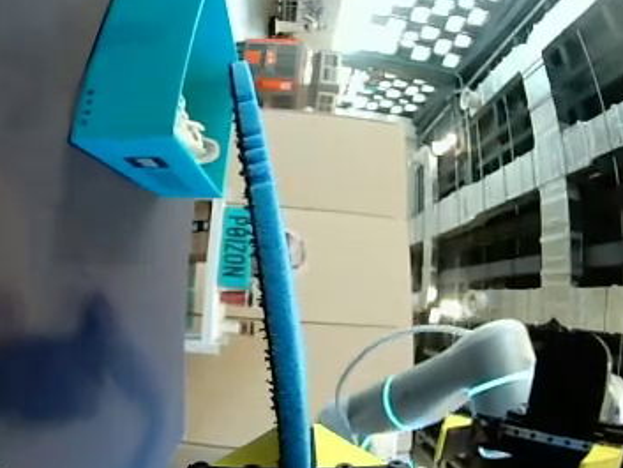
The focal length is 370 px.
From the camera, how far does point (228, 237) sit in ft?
5.970

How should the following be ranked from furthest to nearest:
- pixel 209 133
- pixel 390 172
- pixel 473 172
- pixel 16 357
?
1. pixel 473 172
2. pixel 390 172
3. pixel 209 133
4. pixel 16 357

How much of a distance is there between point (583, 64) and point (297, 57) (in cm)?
413.0

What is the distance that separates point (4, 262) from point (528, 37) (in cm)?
712.1

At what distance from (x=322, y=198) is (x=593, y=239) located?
4147 mm

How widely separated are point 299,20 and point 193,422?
6.673 metres

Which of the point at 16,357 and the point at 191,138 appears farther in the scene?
the point at 191,138

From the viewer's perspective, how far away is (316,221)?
8.310 feet

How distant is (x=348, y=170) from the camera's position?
268.4 cm

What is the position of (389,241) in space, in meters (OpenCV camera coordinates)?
(0.532, 0.043, 2.529)

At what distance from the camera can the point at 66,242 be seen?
1.276 feet

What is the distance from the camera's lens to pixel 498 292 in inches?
219.46

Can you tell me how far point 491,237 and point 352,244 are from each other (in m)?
4.748

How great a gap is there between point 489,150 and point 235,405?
6319 mm

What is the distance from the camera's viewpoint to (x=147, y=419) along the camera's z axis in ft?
2.180

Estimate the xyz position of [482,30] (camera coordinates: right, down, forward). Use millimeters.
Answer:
(3308, -4088, 5999)

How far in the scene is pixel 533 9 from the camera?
473.2cm

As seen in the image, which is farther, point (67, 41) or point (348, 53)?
point (348, 53)

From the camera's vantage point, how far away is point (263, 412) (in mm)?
2017

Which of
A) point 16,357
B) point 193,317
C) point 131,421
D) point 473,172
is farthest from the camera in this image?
point 473,172

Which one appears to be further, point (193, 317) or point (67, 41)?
point (193, 317)

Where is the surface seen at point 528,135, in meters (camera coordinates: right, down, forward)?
(3.618, -1.773, 5.384)

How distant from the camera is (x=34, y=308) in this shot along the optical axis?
318mm
